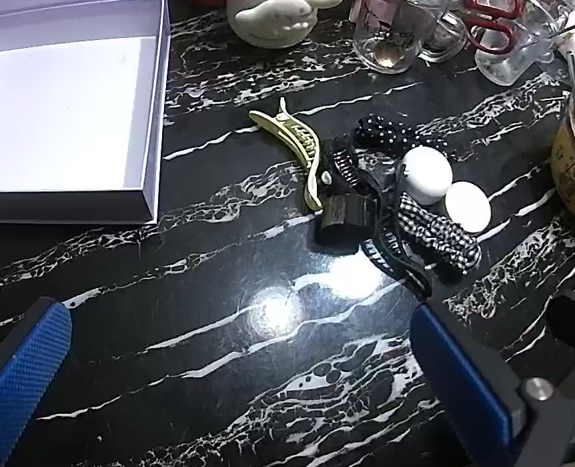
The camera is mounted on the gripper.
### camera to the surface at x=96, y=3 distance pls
33.6 cm.

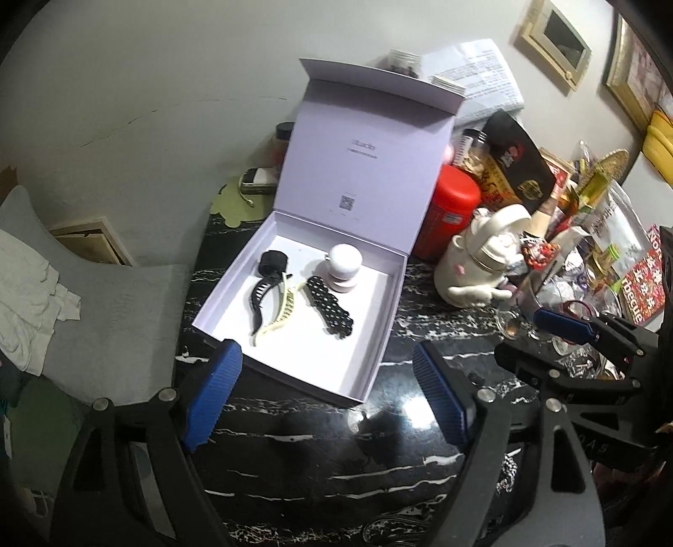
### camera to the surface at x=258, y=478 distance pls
23.0 cm.

